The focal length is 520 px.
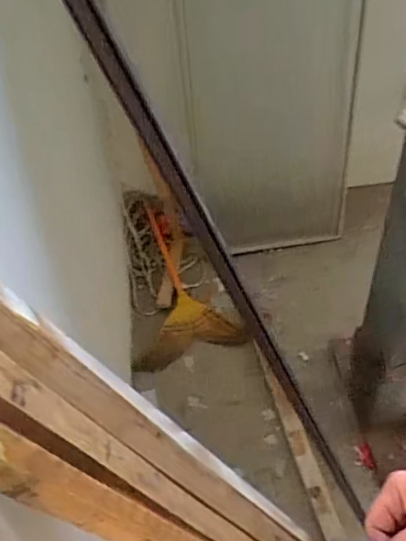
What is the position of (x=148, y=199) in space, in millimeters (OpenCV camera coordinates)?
(-226, -281, 2183)

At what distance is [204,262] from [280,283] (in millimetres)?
341

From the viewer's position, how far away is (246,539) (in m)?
0.985

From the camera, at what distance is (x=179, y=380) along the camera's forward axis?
1.765 m

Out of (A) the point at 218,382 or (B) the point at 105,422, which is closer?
(B) the point at 105,422

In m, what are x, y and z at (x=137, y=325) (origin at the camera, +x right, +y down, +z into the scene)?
(-0.240, 0.205, 1.884)

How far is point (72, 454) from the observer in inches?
24.95

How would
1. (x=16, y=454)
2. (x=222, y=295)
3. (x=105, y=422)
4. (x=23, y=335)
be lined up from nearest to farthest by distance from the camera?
(x=16, y=454)
(x=23, y=335)
(x=105, y=422)
(x=222, y=295)

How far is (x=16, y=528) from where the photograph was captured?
64.4 cm

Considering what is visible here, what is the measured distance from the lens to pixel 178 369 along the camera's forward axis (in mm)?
1786

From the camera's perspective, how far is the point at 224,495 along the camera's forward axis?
0.966m

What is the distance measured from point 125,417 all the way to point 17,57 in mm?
477

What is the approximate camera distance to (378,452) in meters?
1.554

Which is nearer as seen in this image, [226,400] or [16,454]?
[16,454]

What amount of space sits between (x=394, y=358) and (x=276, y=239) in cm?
96.9

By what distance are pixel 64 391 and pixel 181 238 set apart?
1.559m

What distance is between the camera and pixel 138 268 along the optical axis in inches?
93.17

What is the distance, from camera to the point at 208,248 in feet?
6.890

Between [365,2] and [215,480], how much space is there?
1545mm

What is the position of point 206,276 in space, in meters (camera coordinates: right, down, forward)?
(0.015, 0.032, 2.122)

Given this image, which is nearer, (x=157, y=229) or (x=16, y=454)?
(x=16, y=454)

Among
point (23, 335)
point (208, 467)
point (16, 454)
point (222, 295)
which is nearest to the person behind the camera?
point (16, 454)

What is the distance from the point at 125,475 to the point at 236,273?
1.483m
